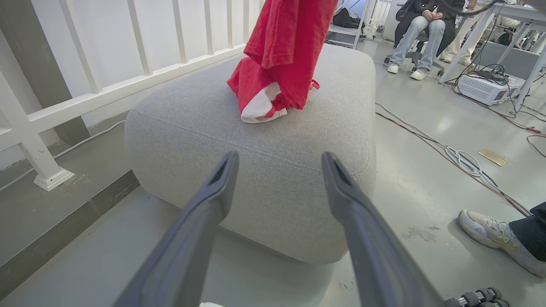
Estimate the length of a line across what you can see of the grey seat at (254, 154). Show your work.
Real size ~ 51.4 cm
Endpoints: (127, 156), (375, 153)
Size in the image = sqrt((375 - 127)**2 + (156 - 153)**2) = 248 px
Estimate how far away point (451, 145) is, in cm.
106.7
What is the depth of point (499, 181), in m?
0.865
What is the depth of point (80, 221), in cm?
49.7
